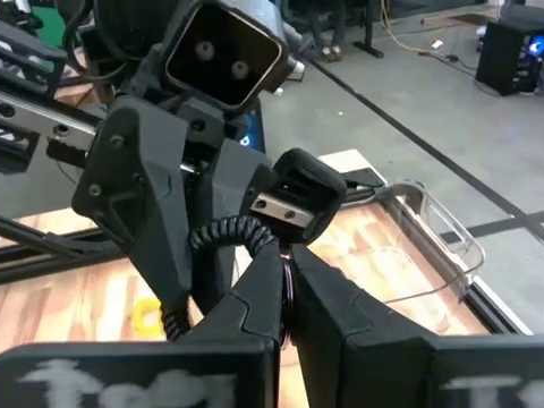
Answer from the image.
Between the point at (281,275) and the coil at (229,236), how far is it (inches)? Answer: 1.5 in.
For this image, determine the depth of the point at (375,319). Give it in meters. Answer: 0.065 m.
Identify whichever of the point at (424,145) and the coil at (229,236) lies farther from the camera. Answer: The point at (424,145).
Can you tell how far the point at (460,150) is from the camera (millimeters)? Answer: 2325 mm.
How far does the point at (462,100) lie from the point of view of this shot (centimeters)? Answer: 292.7 cm.
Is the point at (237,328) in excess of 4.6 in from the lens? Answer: No.
